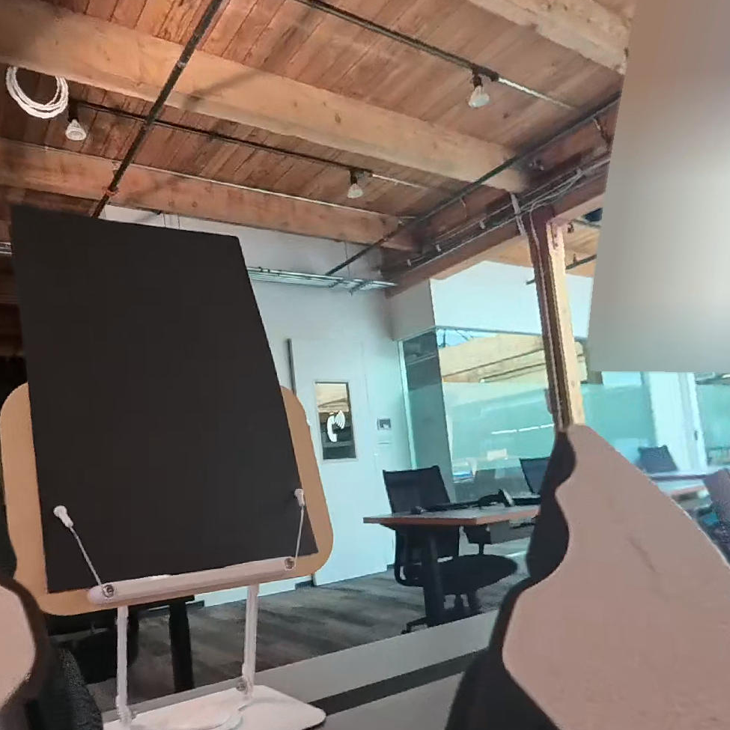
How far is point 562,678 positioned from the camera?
6.8 cm

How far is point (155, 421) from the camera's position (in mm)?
618

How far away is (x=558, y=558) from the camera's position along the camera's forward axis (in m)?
0.089

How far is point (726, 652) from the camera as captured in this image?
0.074 metres

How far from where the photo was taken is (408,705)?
24.12 inches

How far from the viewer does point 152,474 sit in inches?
23.02

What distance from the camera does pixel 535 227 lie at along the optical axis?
5460mm

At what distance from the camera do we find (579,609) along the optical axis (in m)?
0.078
